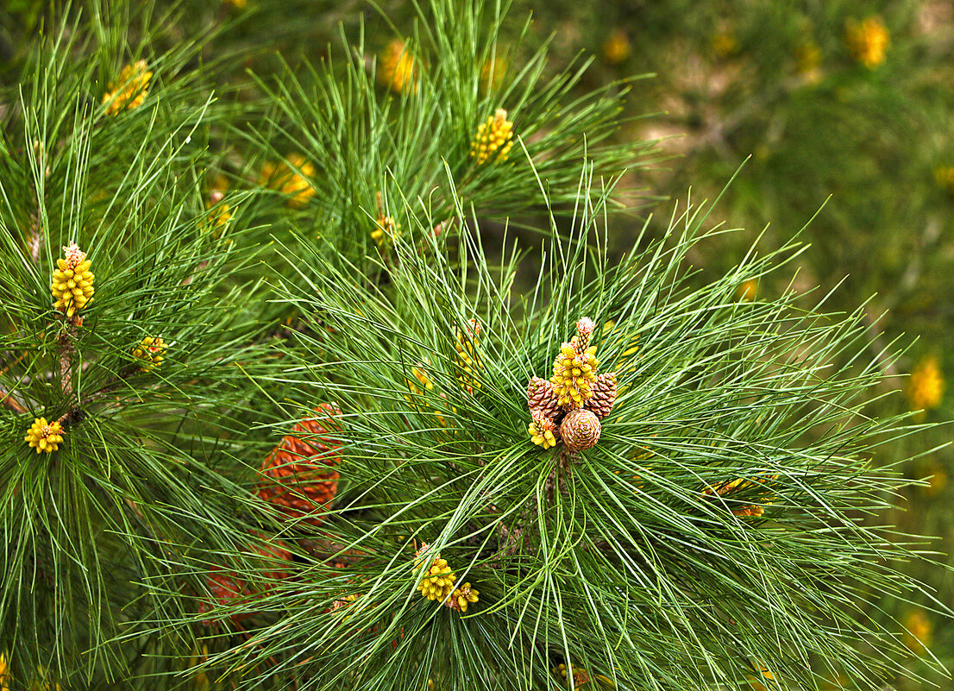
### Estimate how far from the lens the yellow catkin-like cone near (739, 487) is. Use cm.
About 65.1 centimetres from the camera.

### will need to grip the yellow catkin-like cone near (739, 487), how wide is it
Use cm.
Something like 2.3 centimetres.

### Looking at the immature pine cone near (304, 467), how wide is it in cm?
Somewhere near 4.7 centimetres.

